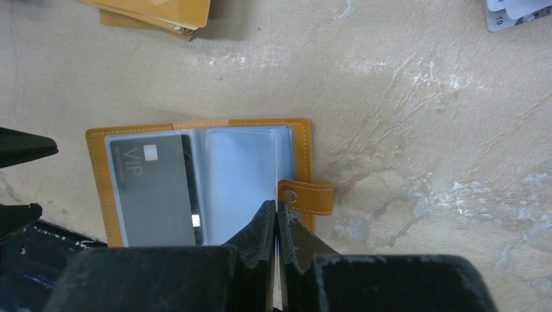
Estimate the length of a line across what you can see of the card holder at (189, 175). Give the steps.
Real span ≈ 15.4 cm
Opposite edges: (98, 191), (312, 173)
Apparent span = √((312 − 98)² + (191 − 173)²) = 215 px
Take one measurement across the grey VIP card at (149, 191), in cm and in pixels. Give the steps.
Real span ≈ 5.8 cm
Opposite edges: (115, 195), (195, 186)
Apparent span = √((195 − 115)² + (195 − 186)²) = 81 px
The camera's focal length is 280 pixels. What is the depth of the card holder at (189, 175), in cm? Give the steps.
Depth = focal length × real span / apparent span = 280 × 15.4 / 215 = 20.1 cm
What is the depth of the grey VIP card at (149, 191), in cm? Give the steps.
Depth = focal length × real span / apparent span = 280 × 5.8 / 81 = 20.0 cm
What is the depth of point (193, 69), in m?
0.202
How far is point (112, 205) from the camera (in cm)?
20.5
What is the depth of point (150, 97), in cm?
21.7
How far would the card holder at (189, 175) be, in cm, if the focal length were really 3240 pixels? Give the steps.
Depth = focal length × real span / apparent span = 3240 × 15.4 / 215 = 232.1 cm
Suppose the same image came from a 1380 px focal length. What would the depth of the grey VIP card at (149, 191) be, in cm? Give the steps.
Depth = focal length × real span / apparent span = 1380 × 5.8 / 81 = 98.8 cm
